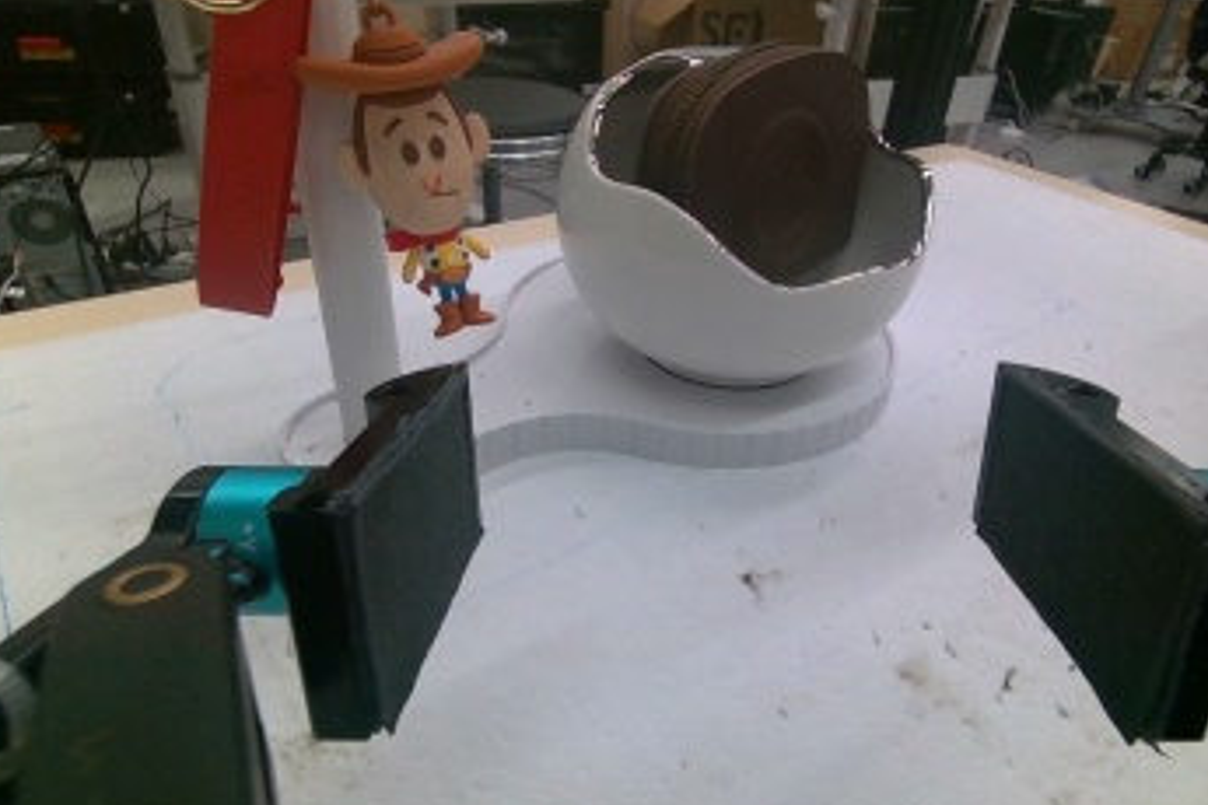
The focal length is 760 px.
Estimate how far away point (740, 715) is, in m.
0.19
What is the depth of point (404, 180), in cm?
17.5
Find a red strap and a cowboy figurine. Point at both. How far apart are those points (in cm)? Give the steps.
Red strap: at (257, 36), depth ≈ 16.2 cm
Cowboy figurine: at (411, 155), depth ≈ 17.4 cm
Difference in the image plane ≈ 3.6 cm
Depth difference = 17.4 − 16.2 = 1.2 cm
Total distance = √(difference in the image plane² + depth difference²) = √(3.6² + 1.2²) = 3.8 cm
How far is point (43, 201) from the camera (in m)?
1.28
